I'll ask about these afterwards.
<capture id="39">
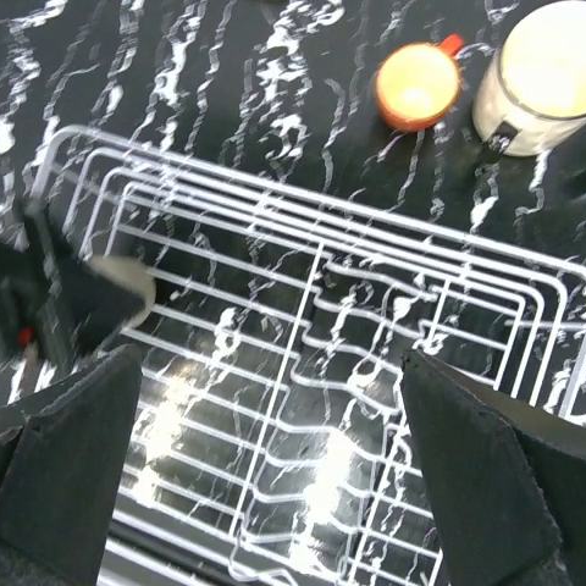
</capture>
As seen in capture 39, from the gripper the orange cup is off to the right.
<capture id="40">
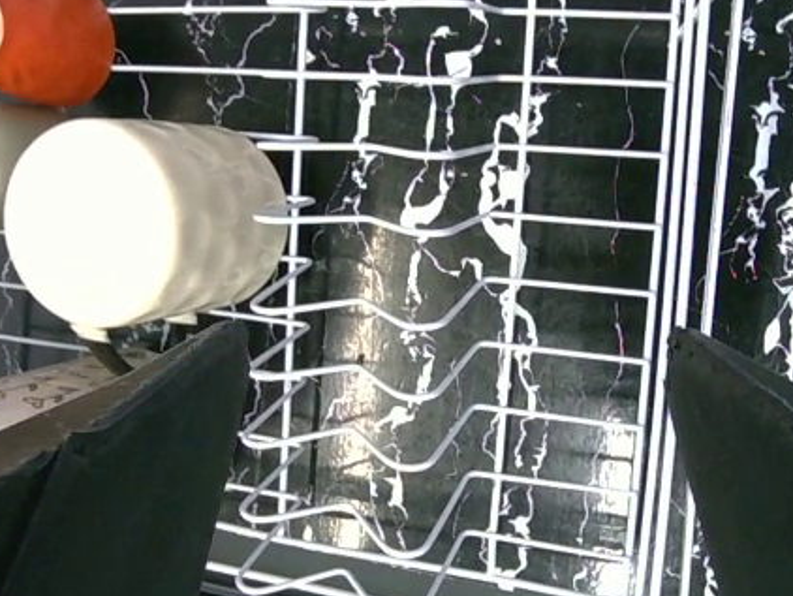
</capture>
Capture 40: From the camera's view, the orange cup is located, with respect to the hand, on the left.
